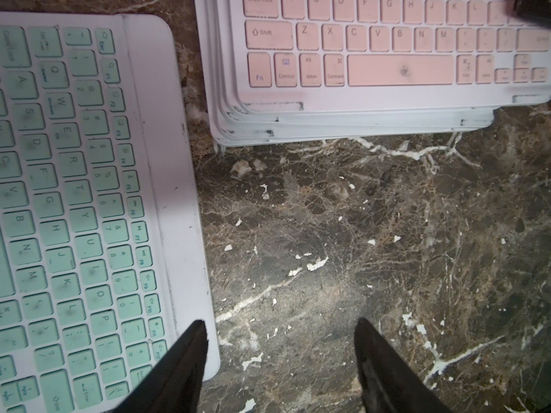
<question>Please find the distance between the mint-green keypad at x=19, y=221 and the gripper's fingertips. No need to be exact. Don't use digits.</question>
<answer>Seventeen centimetres</answer>
